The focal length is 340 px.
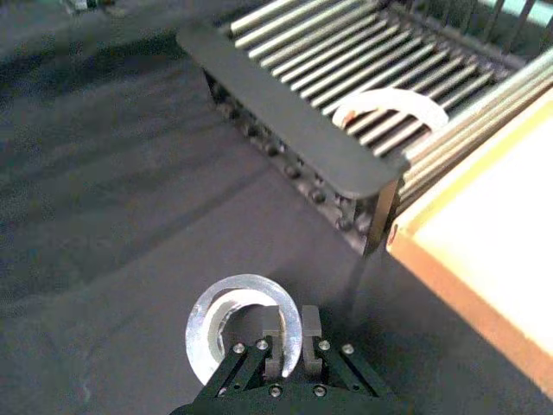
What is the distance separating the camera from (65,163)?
0.338m

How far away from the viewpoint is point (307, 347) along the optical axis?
154 mm

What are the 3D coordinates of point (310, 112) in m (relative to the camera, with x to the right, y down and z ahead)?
(0.019, -0.060, 0.203)

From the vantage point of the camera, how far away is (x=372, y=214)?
19.5 cm

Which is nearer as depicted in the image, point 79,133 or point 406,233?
point 406,233

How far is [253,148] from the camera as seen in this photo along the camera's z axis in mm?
312

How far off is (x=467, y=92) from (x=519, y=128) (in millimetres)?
75

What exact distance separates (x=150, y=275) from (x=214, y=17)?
362 millimetres

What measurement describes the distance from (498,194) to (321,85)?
181 mm

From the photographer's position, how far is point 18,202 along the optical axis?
32.0cm

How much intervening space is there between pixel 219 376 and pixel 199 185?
0.619 ft

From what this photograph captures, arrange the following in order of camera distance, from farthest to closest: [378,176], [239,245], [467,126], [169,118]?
[169,118]
[239,245]
[467,126]
[378,176]

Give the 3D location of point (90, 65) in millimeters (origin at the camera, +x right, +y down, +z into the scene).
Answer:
(-240, -188, 430)

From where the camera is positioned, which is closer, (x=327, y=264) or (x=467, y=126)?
(x=467, y=126)

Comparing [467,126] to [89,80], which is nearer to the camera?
[467,126]

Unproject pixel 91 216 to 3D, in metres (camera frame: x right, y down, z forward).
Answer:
(-0.165, 0.003, 0.297)

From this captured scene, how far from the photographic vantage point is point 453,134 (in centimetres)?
19.9

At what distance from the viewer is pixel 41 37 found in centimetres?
48.8

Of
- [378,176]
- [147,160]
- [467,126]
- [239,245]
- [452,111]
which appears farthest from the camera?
[147,160]

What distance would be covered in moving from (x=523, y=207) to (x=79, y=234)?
35.0cm

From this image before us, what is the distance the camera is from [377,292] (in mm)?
227

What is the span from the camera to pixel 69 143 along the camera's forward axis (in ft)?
1.163

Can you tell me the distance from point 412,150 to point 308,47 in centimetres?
23.1
